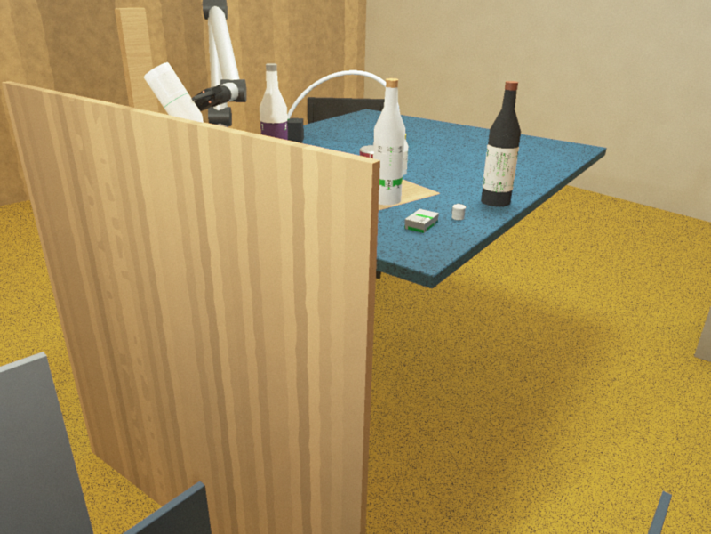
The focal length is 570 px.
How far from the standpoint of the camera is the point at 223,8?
1528 mm

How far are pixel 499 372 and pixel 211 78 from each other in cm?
153.4

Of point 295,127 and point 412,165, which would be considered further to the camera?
point 295,127

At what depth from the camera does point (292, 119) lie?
1991 mm

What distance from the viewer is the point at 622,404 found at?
7.001 feet

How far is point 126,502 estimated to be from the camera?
1.69 meters

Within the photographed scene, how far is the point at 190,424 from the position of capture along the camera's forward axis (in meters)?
1.39

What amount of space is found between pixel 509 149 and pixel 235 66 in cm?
71.6

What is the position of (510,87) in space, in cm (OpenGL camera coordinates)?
(36.7, 42.3, -135.1)

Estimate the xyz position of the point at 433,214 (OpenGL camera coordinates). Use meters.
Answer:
(0.181, 0.121, -1.330)

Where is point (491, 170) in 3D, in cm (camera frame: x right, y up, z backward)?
(33.9, 24.1, -142.9)

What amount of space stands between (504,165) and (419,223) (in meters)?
0.30

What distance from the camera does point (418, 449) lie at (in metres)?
1.91

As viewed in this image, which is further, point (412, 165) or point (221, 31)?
point (412, 165)

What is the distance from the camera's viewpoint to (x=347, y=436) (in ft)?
3.43

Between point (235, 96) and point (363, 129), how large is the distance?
89.0cm

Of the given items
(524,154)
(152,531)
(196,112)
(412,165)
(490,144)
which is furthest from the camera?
(524,154)

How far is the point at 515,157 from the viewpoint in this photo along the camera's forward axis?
1.41 meters

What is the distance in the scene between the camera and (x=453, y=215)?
1.37 meters

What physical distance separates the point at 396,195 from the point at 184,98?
57.0 cm

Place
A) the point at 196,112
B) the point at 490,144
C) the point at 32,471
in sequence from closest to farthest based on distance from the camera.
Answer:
the point at 32,471 < the point at 196,112 < the point at 490,144

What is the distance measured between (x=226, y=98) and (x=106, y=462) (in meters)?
1.23
